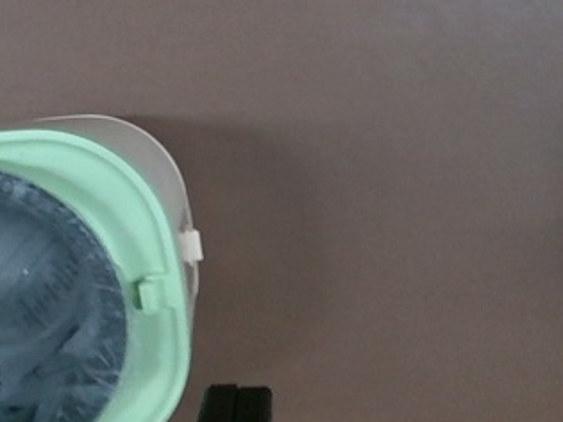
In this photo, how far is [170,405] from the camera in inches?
12.72

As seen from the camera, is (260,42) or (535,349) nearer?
(260,42)

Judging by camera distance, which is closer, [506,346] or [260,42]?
[260,42]

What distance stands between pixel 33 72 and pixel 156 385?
0.234 meters

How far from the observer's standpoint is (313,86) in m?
0.453

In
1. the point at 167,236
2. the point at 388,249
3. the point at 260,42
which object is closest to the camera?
the point at 167,236

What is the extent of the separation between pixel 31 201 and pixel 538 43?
0.341m

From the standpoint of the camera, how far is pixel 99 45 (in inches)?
17.35

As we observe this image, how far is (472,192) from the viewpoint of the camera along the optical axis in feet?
1.550

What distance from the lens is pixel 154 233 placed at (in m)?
0.300

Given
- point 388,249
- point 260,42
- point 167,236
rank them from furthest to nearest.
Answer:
point 388,249 > point 260,42 > point 167,236

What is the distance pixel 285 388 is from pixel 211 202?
14.4cm

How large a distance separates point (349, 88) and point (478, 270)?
6.19 inches

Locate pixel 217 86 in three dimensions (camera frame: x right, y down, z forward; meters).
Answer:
(-0.042, -0.082, 0.450)

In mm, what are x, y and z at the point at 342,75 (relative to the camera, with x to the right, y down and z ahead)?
(40, -90, 452)

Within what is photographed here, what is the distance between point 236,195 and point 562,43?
0.241m

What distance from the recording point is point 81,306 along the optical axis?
292mm

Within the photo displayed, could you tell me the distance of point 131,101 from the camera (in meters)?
0.449

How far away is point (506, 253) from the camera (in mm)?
483

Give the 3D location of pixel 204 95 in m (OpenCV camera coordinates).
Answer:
(-0.051, -0.076, 0.451)

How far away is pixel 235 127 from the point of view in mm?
456

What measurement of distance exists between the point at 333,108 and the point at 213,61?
8.5 cm

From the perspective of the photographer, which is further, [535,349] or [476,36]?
[535,349]
